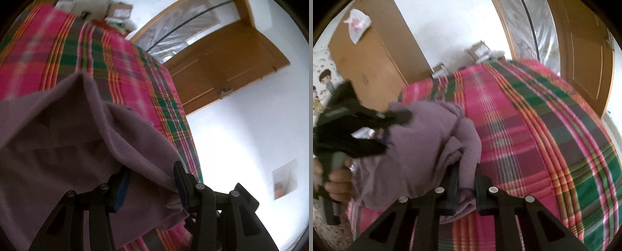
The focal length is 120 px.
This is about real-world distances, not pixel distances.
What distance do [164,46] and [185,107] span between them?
39.94 inches

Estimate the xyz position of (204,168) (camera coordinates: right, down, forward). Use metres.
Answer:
(0.659, 0.465, 1.417)

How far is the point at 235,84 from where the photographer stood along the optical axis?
3.159 feet

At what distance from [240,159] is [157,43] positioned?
188.0 centimetres

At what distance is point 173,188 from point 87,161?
0.356 ft

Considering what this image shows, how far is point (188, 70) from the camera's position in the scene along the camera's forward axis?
4.569ft

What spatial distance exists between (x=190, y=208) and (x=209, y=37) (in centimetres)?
196.9

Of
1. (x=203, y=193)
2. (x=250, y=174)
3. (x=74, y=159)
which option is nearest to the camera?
(x=203, y=193)

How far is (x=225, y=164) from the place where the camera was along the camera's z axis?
1.233 m

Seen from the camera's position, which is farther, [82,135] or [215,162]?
[215,162]

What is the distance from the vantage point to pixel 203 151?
1.438m

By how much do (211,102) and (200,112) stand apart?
0.313 meters

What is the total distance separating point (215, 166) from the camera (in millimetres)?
1323

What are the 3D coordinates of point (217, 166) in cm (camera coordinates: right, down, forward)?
(80.0, 42.3, 130.1)

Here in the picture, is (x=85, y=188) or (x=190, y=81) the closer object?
(x=85, y=188)

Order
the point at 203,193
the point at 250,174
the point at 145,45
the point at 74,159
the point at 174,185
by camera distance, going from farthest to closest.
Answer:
the point at 145,45, the point at 250,174, the point at 74,159, the point at 174,185, the point at 203,193

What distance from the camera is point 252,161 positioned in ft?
3.291

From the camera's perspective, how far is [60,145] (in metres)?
0.113

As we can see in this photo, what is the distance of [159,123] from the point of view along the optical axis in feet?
0.982

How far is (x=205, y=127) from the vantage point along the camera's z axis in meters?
1.432

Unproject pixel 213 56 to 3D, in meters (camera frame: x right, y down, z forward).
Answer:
(0.746, -0.952, 1.143)

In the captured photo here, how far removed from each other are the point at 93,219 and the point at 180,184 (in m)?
0.068

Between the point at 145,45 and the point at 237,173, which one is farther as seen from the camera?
the point at 145,45
